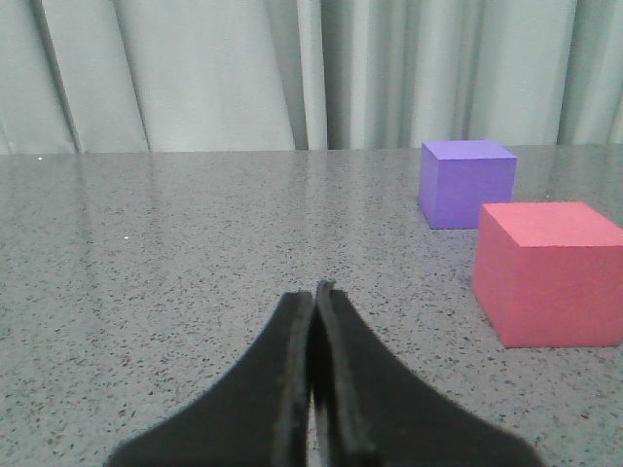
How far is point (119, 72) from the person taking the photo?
23.88 inches

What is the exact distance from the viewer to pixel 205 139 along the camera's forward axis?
0.649 metres

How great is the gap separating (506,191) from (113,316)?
297 millimetres

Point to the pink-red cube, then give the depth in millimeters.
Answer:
[550, 273], 234 millimeters

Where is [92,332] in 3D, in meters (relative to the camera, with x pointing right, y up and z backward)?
(-0.124, -0.068, -0.271)

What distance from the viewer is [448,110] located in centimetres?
64.3

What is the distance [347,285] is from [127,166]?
384 mm

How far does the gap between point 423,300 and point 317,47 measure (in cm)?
41.9

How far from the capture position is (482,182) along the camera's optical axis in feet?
1.232

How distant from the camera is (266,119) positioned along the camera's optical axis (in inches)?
25.05

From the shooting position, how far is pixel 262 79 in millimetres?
618

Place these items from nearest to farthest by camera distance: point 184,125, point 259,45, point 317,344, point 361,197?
point 317,344, point 361,197, point 259,45, point 184,125

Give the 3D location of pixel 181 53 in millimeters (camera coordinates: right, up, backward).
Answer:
(-167, 203, -613)

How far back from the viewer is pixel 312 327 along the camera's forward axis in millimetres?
104

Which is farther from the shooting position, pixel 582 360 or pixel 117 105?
pixel 117 105

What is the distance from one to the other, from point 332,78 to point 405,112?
0.112 metres

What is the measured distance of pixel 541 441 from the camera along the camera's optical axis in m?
0.194

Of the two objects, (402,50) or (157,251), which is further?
(402,50)
